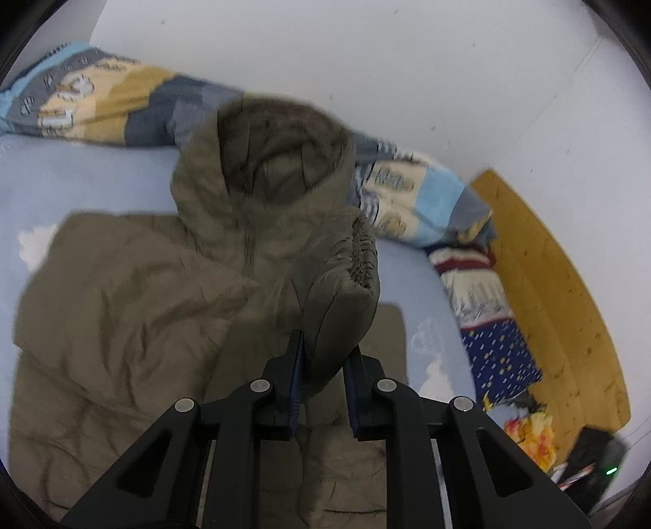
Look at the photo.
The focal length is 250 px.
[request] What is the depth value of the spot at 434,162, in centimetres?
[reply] 67.9
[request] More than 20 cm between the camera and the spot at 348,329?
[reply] No
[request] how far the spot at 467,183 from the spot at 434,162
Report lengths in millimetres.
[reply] 594
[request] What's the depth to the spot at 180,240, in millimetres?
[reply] 294
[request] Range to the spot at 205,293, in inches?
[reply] 8.5
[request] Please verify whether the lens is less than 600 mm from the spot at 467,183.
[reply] No
